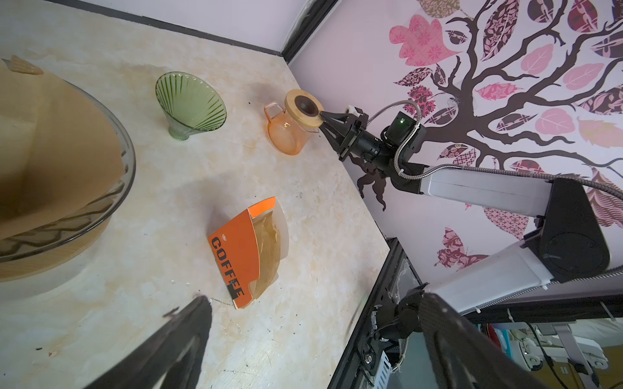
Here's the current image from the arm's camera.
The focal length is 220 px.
Is the brown paper coffee filter at (x=61, y=165) sitting left or right of the fingertips?

Left.

Which side of the fingers is the orange filter box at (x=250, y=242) on, and how far over?

0.081 metres to the left.

How far forward, along the gripper's axis, is the orange filter box from the tips of the jaws?

0.156 metres.

How far does the hand have to reach forward to get level with the brown paper coffee filter at (x=61, y=165)?

0.079 metres.

Please tell me if, in the camera image, the end effector must shift up or down to be aimed at the brown paper coffee filter at (x=61, y=165).

Up.

